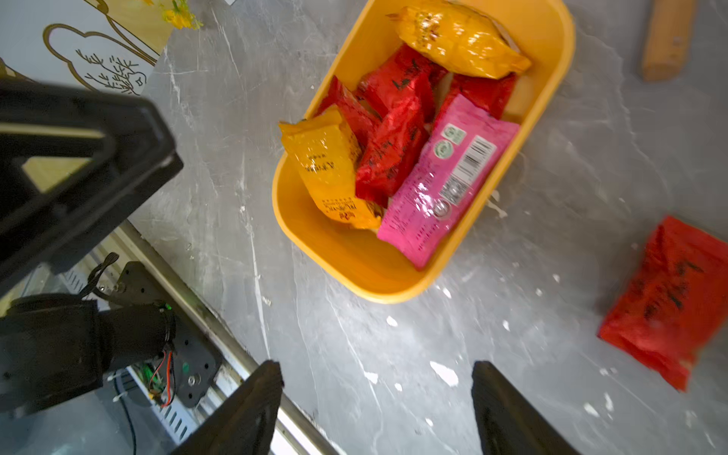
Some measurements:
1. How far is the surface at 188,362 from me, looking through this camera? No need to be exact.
The camera is 31 centimetres from the surface at 188,362.
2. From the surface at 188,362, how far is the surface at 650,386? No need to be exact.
About 45 centimetres.
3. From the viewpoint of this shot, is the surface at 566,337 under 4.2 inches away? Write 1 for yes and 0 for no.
0
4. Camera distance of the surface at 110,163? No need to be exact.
The surface at 110,163 sits about 7 centimetres away.
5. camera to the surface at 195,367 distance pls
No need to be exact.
Roughly 30 centimetres.
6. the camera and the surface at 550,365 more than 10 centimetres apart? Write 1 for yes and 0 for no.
1
